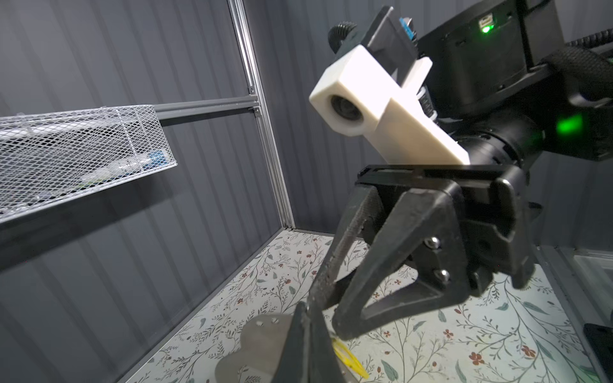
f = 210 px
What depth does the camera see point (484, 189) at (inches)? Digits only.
4.1
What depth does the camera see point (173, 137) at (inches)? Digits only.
20.8
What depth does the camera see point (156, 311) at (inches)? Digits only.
19.9
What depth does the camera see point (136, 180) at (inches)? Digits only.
18.4
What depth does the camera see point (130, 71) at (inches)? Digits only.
17.8
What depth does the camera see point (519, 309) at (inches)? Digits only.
15.4
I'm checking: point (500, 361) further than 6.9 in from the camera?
yes
